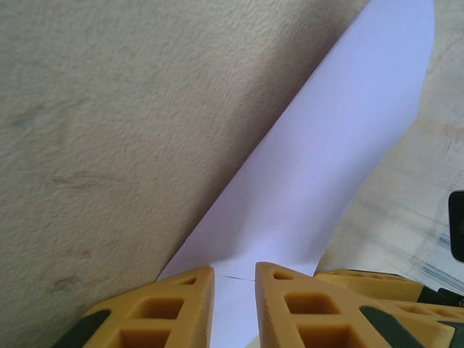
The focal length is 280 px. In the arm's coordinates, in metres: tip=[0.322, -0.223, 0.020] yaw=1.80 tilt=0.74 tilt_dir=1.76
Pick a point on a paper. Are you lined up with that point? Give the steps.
Paper: pixel (278, 213)
Where the gripper would land, going straight down: (221, 267)
Gap right in the picture ~ 0.028 m
Gap up in the picture ~ 0.009 m
Picture right, in the arm's axes = (cos(yaw), sin(yaw)) = (cos(1.80), sin(1.80)) = (-0.227, 0.974)
Picture up, in the arm's axes = (-sin(yaw), cos(yaw)) = (-0.974, -0.227)
Move = gap right * picture right + gap up * picture up = 0.028 * (-0.227, 0.974) + 0.009 * (-0.974, -0.227) = (-0.015, 0.025) m
New position = tip + move = (0.322, -0.223) + (-0.015, 0.025) = (0.307, -0.198) m
Distance to move = sqrt((-0.015)**2 + 0.025**2) = 0.029 m
Lined up (within 0.02 m)? 0.029 >= 0.02, so no
